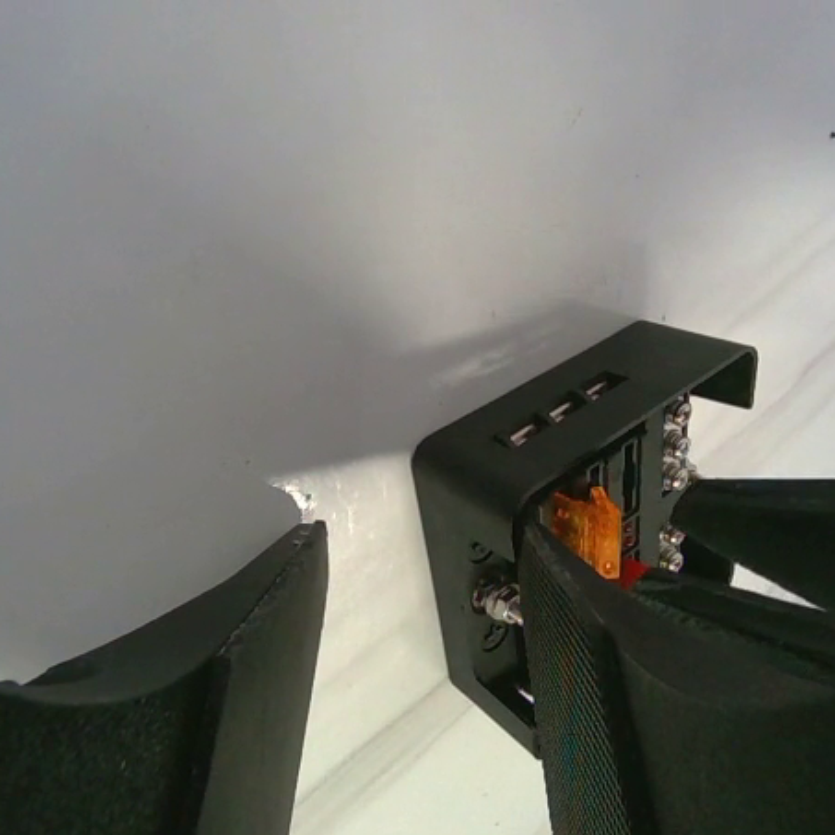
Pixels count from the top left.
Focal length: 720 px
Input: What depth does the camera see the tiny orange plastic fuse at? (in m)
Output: 0.159 m
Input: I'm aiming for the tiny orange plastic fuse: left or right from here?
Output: right
